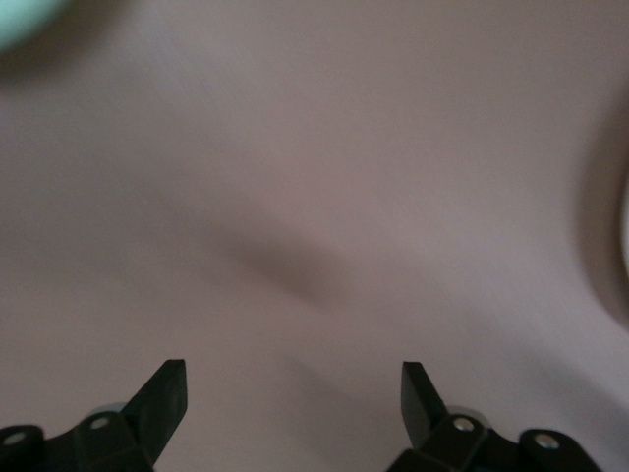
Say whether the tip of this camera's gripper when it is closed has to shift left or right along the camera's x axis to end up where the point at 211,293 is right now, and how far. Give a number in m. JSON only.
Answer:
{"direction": "left", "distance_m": 0.052}

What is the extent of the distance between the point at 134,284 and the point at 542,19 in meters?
0.271

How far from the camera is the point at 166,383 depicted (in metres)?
0.132

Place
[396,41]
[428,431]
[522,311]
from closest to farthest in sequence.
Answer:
[428,431] → [396,41] → [522,311]

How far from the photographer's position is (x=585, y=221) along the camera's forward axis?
0.220m

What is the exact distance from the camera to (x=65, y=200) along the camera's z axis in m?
0.216

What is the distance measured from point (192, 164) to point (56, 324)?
0.128 m

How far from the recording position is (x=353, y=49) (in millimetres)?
204

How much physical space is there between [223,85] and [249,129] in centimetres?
2.7

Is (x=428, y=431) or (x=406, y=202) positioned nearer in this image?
(x=428, y=431)

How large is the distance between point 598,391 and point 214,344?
0.241 metres

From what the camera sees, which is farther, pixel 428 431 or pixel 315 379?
pixel 315 379

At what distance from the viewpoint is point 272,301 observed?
0.226m

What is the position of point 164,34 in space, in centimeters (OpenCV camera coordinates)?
(-8.2, -11.0, 20.2)

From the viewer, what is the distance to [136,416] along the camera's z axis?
11.5cm

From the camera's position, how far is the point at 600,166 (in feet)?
0.704

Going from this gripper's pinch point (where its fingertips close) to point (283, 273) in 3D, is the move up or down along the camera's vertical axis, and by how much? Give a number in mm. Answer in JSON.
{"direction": "up", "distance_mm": 43}

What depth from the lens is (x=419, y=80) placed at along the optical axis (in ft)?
0.678

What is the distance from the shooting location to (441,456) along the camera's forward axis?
88 mm

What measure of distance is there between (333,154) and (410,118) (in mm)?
47

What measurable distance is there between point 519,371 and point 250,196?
0.643ft

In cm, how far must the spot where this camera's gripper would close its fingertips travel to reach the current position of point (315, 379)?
7.5

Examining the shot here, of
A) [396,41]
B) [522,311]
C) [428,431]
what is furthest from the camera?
[522,311]

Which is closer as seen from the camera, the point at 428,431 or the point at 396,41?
the point at 428,431

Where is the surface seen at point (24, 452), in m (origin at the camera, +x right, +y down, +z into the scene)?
(-0.072, 0.052, 0.094)

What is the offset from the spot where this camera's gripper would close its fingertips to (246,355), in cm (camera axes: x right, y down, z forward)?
(-3.3, 0.8, 6.8)

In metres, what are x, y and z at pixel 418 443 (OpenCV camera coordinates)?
(0.033, 0.067, 0.124)
